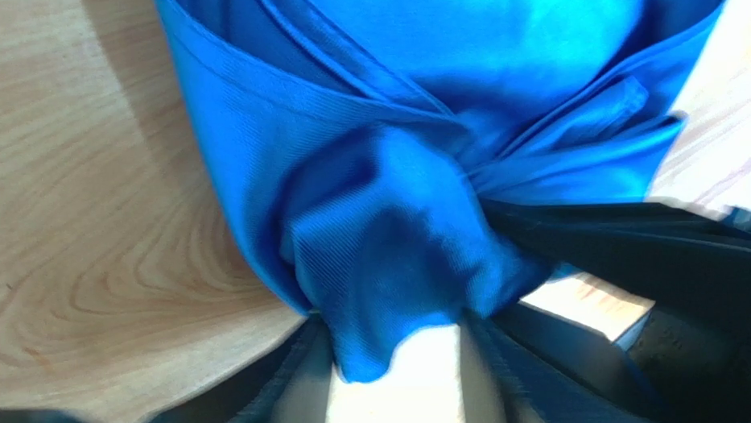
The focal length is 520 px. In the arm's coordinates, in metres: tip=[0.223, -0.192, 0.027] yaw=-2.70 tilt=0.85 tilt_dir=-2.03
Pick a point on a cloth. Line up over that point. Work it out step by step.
Cloth: pixel (411, 86)
Going straight down, the gripper lands at: (346, 292)
Gap right in the picture ≈ 0.015 m
Gap up in the picture ≈ 0.062 m
Picture right, in the arm's axes = (cos(yaw), sin(yaw)) = (cos(-2.70), sin(-2.70)) = (-0.904, -0.427)
Picture up, in the arm's axes = (-sin(yaw), cos(yaw)) = (0.427, -0.904)
Move = gap right × picture right + gap up × picture up = 0.015 × (-0.904, -0.427) + 0.062 × (0.427, -0.904) = (0.013, -0.062) m
Goal = tip + move = (0.223, -0.192) + (0.013, -0.062) = (0.236, -0.254) m
Length of the move = √(0.013² + (-0.062)²) = 0.063 m
Lined up before moving (within 0.02 m)? 0.063 ≥ 0.02, so no
